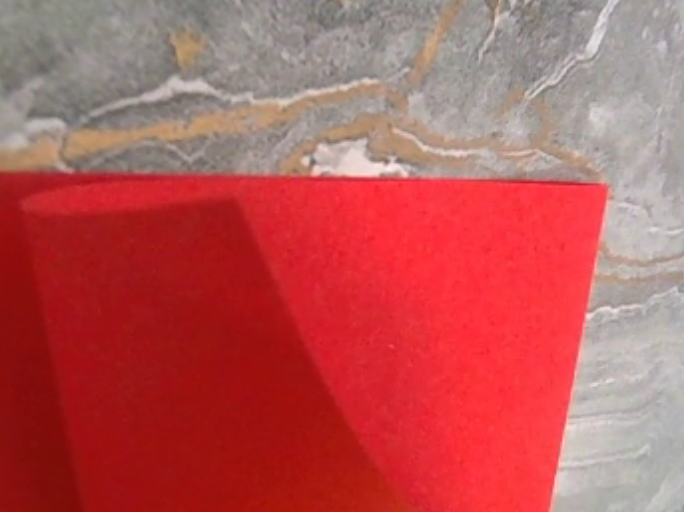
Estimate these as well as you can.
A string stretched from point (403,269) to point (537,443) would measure 3.7 cm.
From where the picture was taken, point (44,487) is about 6.0 cm away.
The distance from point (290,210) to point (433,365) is 2.6 cm.
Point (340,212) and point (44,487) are 3.4 cm apart.
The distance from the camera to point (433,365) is 8.4 cm.
